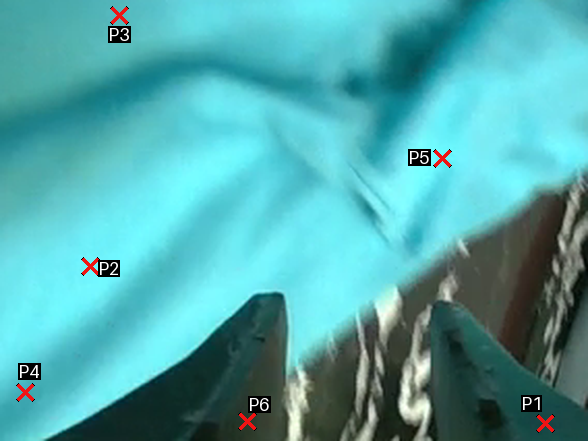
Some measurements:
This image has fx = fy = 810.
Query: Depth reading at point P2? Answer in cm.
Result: 17.5 cm
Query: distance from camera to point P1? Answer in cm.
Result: 8.5 cm
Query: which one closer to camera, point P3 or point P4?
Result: point P3
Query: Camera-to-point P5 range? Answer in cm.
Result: 24.6 cm
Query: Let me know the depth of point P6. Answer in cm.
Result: 9.2 cm
